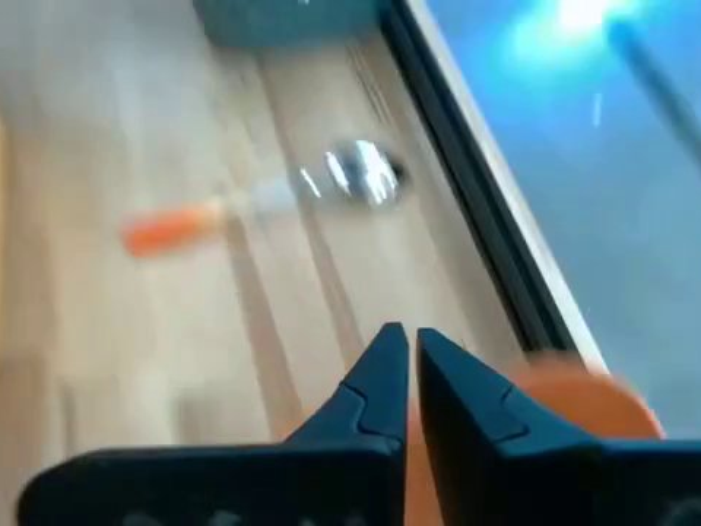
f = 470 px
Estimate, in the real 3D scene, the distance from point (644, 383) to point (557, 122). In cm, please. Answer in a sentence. That's roughly 82.8 centimetres.
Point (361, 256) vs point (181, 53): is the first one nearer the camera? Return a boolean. True
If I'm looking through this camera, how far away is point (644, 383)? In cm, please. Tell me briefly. Depth: 114.0 centimetres.
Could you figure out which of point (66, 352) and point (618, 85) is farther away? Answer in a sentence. Point (618, 85) is further away.
